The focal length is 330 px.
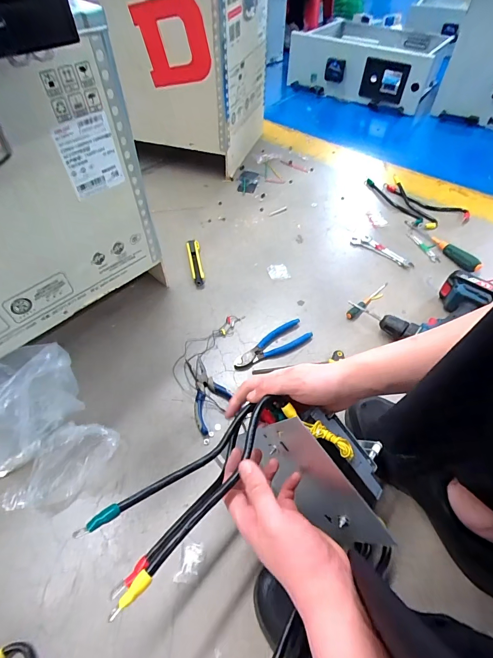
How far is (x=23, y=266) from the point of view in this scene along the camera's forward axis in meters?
0.509

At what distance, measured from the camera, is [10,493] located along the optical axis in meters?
0.502

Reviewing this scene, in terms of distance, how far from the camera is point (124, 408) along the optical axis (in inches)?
23.50

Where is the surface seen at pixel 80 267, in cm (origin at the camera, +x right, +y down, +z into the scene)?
(-28.4, -10.5, 57.4)

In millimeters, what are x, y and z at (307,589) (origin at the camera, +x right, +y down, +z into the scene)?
(51, 215, 276)

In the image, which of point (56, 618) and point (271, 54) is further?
point (271, 54)

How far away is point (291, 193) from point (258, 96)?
0.356 meters

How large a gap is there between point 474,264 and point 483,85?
2.732 ft

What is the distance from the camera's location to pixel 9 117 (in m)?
0.388

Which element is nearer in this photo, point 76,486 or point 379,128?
point 76,486

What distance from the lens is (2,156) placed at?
407 millimetres

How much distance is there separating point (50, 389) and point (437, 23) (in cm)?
221.1

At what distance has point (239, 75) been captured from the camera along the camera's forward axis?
2.901 ft

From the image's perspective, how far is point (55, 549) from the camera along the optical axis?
464 millimetres

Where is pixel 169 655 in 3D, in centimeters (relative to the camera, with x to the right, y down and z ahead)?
(-9.1, 38.6, 39.6)

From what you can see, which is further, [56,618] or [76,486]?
[76,486]

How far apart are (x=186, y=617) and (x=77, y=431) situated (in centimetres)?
29.3

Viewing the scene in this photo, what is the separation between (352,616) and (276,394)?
0.207 meters

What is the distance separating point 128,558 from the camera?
1.495ft

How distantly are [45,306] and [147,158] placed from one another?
703mm

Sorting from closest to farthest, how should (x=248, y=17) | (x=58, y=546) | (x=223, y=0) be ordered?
(x=58, y=546)
(x=223, y=0)
(x=248, y=17)

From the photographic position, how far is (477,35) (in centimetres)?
110.4

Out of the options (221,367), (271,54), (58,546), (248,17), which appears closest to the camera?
(58,546)
